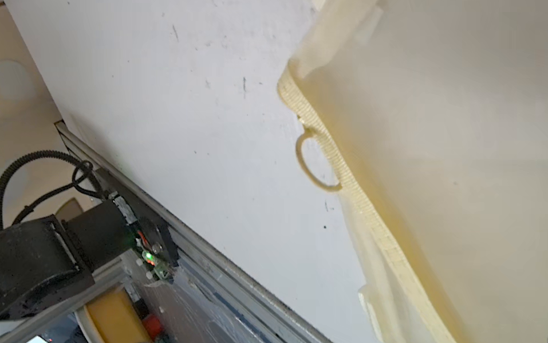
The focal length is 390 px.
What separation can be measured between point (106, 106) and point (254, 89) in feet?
0.934

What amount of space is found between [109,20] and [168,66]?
0.080 metres

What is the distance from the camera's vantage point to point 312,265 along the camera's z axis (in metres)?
0.221

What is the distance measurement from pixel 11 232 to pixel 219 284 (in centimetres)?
23.2

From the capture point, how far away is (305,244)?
0.707ft

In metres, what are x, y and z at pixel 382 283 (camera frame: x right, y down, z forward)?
(0.051, 0.048, 0.173)

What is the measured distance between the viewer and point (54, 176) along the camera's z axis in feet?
2.636

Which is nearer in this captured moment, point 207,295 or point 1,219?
point 207,295

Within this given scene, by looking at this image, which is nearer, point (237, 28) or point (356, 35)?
point (356, 35)

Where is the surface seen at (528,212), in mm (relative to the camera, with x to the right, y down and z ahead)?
(73, 11, 99)

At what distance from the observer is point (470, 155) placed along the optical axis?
4.16 inches

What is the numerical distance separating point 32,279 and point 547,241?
1.564ft

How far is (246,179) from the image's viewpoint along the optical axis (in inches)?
9.27

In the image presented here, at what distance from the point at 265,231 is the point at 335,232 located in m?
0.074

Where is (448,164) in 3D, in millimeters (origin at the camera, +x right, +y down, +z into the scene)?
(55, -2, 113)

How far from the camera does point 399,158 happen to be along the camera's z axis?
12.9 centimetres

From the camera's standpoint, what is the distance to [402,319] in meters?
0.174

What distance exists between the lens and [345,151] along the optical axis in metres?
0.150

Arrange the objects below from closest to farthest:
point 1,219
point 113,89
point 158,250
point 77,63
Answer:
point 113,89 → point 77,63 → point 158,250 → point 1,219

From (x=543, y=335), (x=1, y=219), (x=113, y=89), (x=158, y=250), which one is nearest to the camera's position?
(x=543, y=335)

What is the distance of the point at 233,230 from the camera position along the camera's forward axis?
0.971 ft

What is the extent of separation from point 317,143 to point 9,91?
72.0 centimetres
